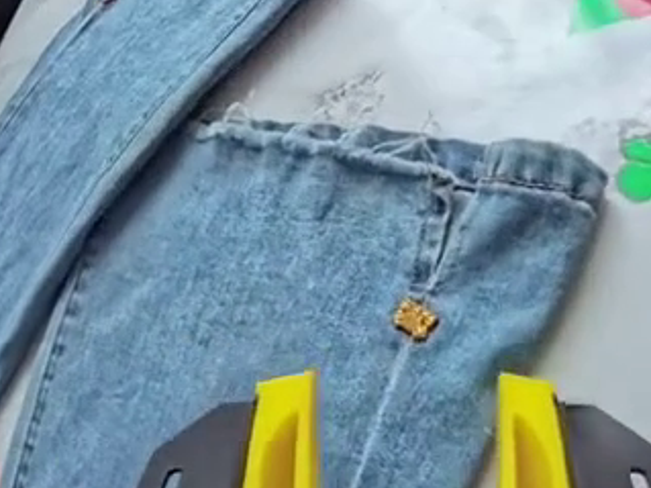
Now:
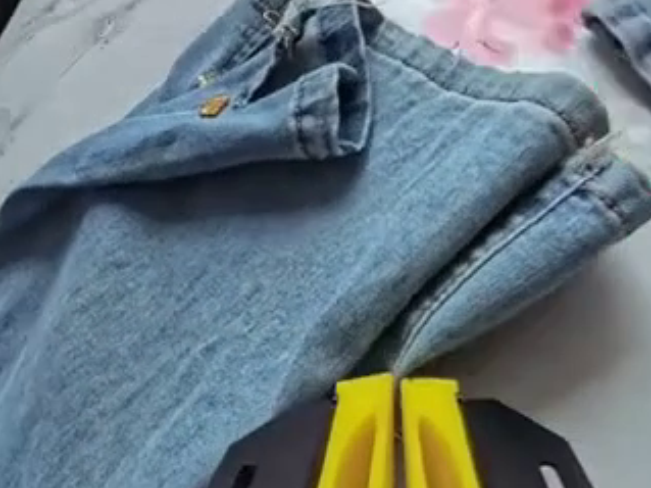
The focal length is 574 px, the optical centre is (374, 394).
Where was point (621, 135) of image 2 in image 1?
out of view
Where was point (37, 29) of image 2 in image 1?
out of view
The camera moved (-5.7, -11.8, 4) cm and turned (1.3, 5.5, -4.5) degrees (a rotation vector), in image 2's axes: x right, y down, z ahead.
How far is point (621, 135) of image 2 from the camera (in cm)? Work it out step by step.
Match in image 1: out of view, so can't triangulate
Depth ≈ 22.3 cm
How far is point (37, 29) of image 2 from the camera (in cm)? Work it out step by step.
Match in image 1: out of view, so can't triangulate
Depth ≈ 41.9 cm
